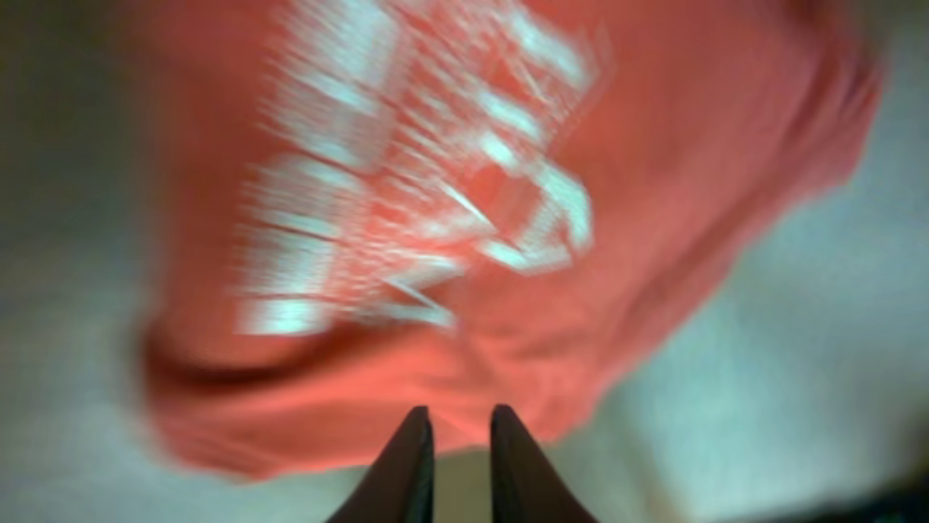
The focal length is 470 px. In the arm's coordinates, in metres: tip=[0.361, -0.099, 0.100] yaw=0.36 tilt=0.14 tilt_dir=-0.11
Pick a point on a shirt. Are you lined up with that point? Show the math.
Shirt: pixel (479, 218)
Spot straight below the gripper: (431, 218)
Gap right in the image ≈ 0.020 m
Gap up in the image ≈ -0.001 m
Image right, in the arm's axes = (cos(yaw), sin(yaw)) = (cos(0.36), sin(0.36)) = (0.936, 0.352)
Image up, in the arm's axes = (-sin(yaw), cos(yaw)) = (-0.352, 0.936)
Move = gap right · image right + gap up · image up = 0.020 · (0.936, 0.352) + (-0.001) · (-0.352, 0.936) = (0.019, 0.006) m
New position = tip + move = (0.361, -0.099) + (0.019, 0.006) = (0.380, -0.093) m
Length of the move = √(0.019² + 0.006²) = 0.01992 m
Lined up (within 0.02 m)? 0.01992 < 0.02, so yes
